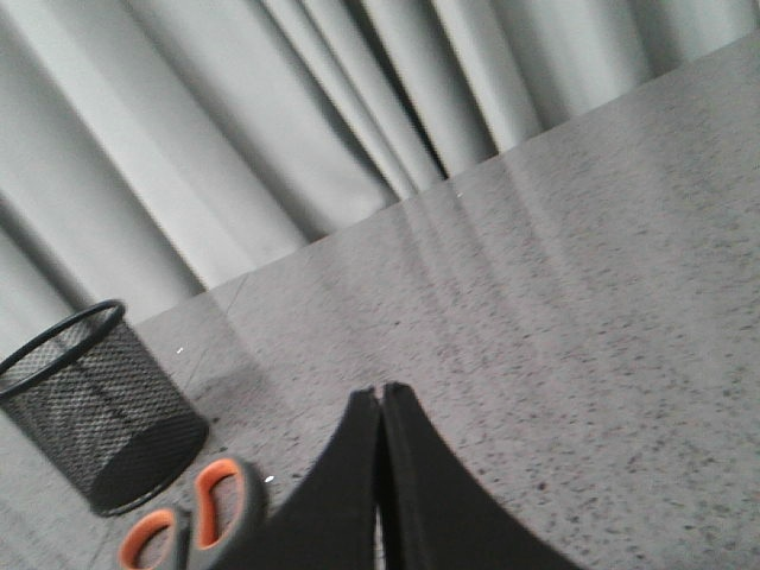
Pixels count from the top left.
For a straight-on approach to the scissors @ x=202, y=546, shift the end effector 8 centimeters left and 14 centimeters down.
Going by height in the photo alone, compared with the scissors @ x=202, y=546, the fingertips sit higher.
